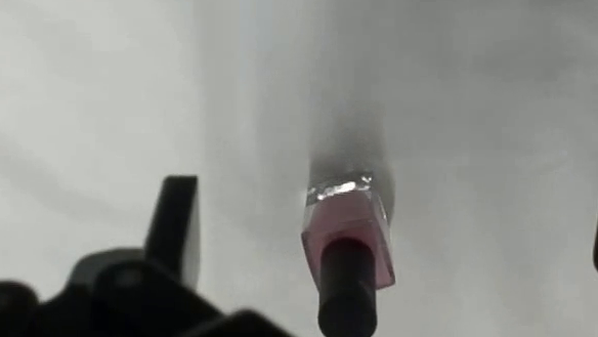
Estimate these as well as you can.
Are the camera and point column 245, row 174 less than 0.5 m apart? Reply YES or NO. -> YES
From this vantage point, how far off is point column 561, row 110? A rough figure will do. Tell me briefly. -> 0.28 m.
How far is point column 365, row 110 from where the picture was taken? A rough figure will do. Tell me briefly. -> Looks like 0.28 m.
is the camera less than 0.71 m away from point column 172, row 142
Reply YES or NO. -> YES
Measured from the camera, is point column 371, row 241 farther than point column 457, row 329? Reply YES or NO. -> NO
